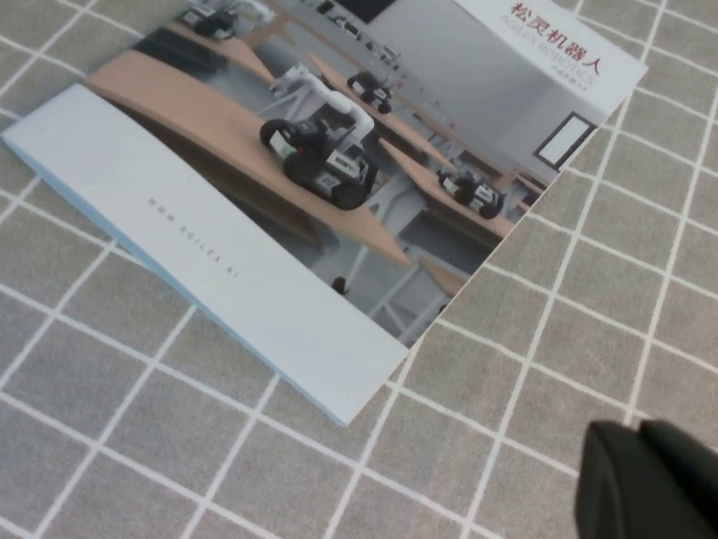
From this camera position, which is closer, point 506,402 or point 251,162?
point 506,402

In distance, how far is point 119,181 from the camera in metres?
0.323

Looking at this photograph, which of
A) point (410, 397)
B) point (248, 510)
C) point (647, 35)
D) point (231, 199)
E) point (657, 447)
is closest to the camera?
point (657, 447)

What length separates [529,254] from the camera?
346 mm

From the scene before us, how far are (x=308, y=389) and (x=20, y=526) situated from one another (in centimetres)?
11.9

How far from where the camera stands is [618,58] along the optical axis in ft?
1.401

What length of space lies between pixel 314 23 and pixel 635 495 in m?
0.350

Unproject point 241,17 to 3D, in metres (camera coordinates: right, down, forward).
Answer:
(-0.064, -0.137, 0.384)

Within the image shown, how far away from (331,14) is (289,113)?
77 mm

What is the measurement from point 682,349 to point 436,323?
11.8 cm

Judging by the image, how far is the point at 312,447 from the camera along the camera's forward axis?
283mm

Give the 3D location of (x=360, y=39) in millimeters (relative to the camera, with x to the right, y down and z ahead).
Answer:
(1, -127, 390)

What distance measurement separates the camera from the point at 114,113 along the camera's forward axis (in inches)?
13.38

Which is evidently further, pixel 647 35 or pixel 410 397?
pixel 647 35

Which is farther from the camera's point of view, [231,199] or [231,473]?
[231,199]

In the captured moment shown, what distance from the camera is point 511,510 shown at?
281 millimetres

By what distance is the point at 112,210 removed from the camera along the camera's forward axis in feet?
1.037

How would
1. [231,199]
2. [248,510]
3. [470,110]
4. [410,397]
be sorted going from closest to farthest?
[248,510] < [410,397] < [231,199] < [470,110]

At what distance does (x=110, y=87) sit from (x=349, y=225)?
5.42 inches

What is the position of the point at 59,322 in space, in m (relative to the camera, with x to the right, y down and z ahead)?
(-0.127, 0.023, 0.295)

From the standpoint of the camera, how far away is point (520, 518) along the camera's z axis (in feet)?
0.917

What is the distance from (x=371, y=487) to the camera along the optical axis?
27.8 centimetres

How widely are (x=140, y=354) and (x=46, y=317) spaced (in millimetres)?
43
